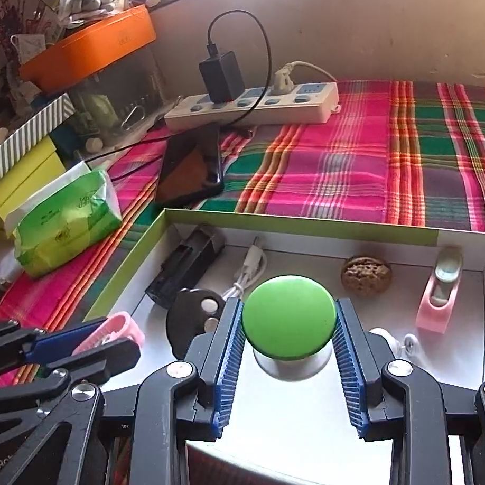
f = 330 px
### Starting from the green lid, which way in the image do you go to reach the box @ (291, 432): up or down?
Down

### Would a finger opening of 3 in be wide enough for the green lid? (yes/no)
Yes

